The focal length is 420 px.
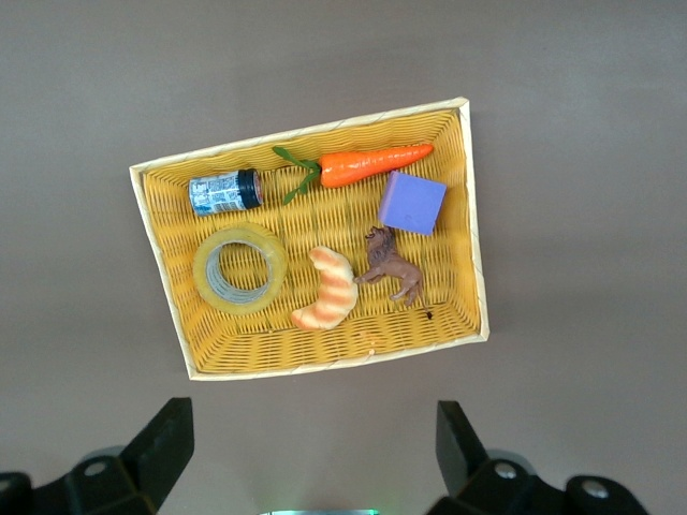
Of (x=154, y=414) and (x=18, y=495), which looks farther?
(x=154, y=414)

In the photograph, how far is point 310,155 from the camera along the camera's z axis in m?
0.488

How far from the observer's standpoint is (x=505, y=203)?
1.691ft

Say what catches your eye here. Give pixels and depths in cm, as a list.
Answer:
- tape [239,268]: 55.0 cm

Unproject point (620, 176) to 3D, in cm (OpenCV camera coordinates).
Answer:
(33.6, -10.1, 50.3)

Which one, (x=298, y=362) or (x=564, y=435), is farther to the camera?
(x=564, y=435)

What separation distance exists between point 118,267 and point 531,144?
21.94 inches

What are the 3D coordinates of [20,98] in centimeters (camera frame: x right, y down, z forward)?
(-40.6, -20.1, 51.4)

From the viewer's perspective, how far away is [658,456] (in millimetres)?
576

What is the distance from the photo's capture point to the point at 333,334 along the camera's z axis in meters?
0.537

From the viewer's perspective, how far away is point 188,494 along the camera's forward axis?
0.623 metres

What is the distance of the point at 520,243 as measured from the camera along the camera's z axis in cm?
52.4

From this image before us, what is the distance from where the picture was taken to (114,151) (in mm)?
526

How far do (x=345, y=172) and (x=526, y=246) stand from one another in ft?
0.814

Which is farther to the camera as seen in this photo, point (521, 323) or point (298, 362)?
point (521, 323)

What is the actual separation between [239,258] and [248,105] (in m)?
0.192

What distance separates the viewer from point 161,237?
0.489 metres
